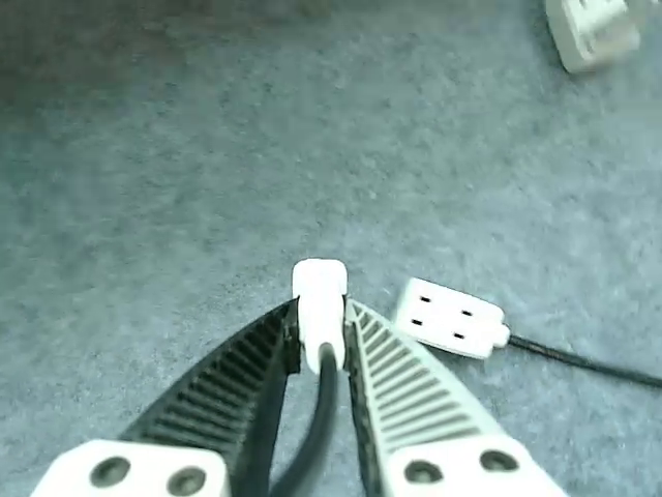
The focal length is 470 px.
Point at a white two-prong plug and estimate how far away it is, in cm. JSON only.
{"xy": [320, 283], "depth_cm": 13.0}
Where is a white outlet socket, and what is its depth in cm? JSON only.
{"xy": [451, 318], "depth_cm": 23.0}
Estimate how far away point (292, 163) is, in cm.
25.9
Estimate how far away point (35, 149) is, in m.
0.271
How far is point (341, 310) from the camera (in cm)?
12.5
